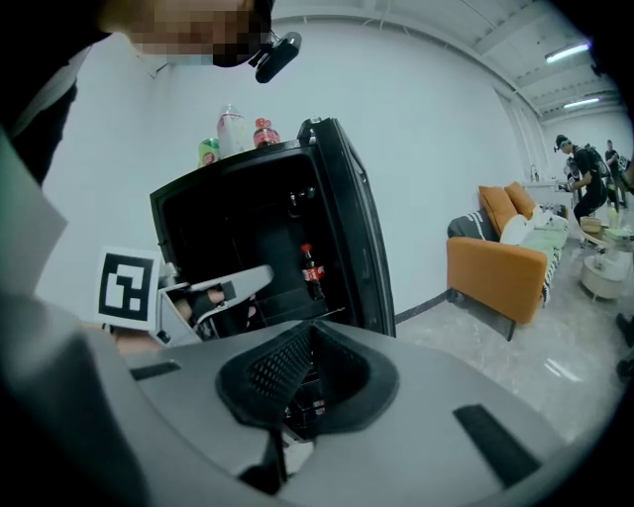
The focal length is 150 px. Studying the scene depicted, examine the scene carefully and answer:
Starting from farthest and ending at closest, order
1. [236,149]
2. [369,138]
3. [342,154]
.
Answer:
[369,138], [236,149], [342,154]

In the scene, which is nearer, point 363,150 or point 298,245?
point 298,245

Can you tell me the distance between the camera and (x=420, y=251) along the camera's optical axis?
2.864 feet

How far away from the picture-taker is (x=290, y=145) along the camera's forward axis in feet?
0.81

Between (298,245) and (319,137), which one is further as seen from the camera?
(298,245)

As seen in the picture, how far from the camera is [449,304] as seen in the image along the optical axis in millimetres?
915

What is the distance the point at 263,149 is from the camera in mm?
236

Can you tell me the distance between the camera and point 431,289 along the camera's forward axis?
93.5 cm

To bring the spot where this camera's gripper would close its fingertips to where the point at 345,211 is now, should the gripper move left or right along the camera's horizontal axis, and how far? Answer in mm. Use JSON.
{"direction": "right", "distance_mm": 50}

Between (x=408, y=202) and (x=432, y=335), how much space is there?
2.880 feet

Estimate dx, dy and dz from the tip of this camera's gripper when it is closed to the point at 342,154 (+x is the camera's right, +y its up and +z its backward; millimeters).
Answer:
(45, 202, -107)

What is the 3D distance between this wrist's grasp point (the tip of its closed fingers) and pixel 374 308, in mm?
198

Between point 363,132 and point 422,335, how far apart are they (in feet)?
4.38

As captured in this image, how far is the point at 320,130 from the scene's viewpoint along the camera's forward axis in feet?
0.69

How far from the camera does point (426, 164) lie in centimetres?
78.5

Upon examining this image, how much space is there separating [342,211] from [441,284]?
1195 millimetres

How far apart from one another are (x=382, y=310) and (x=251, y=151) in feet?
1.26

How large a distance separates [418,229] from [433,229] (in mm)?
136

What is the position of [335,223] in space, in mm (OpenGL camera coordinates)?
(30, 45, -261)

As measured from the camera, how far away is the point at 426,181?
802 millimetres

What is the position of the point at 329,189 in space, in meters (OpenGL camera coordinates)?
(0.019, 0.101, -0.243)

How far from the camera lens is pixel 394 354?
6.1 centimetres

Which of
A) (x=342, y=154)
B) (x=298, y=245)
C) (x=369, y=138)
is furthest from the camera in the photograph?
(x=369, y=138)

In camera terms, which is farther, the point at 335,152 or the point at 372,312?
the point at 372,312

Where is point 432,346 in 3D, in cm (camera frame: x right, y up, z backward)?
(70.5, -60.4, -69.0)

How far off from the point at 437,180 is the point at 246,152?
114.3 centimetres

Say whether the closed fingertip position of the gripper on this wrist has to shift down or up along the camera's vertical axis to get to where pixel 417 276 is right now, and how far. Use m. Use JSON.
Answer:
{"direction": "down", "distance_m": 0.140}
